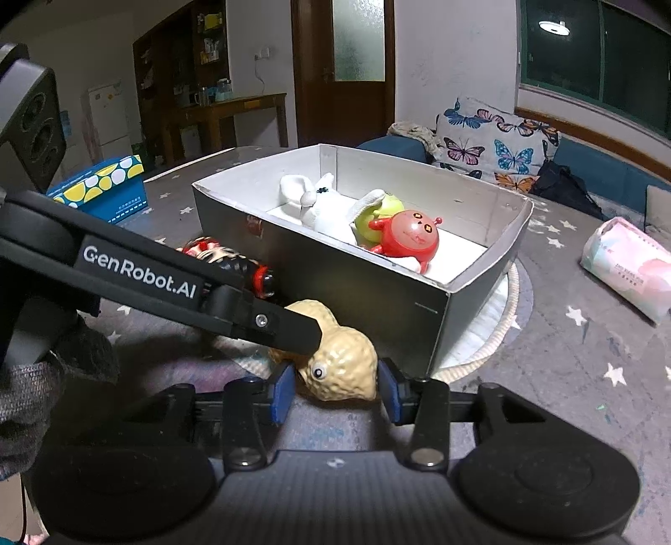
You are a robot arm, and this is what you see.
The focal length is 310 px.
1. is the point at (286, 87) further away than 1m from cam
yes
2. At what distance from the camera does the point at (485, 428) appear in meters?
0.07
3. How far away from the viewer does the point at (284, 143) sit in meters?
2.46
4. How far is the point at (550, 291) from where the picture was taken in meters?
0.24
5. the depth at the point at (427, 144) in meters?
1.40
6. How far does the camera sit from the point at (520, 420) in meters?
0.07
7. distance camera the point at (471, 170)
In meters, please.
1.32
